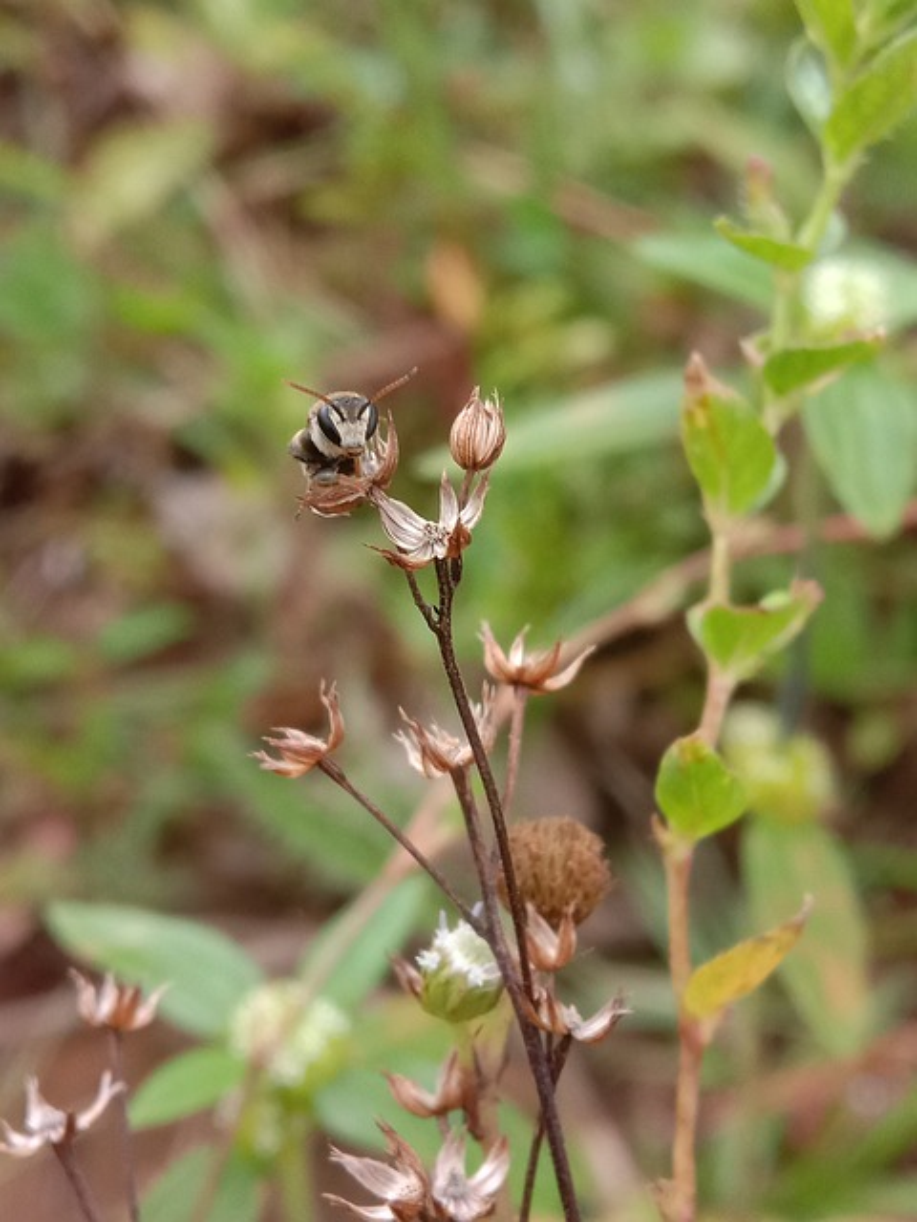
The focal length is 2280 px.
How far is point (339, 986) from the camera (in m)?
0.26
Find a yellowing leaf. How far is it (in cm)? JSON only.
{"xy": [740, 969], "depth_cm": 17.1}
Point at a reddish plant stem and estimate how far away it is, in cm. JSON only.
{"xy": [400, 839], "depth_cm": 15.0}
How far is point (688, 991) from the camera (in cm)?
17.4
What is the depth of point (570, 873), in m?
0.16
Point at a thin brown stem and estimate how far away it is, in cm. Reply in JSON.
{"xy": [482, 764], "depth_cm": 14.7}
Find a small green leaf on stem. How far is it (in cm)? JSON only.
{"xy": [725, 443], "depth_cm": 18.6}
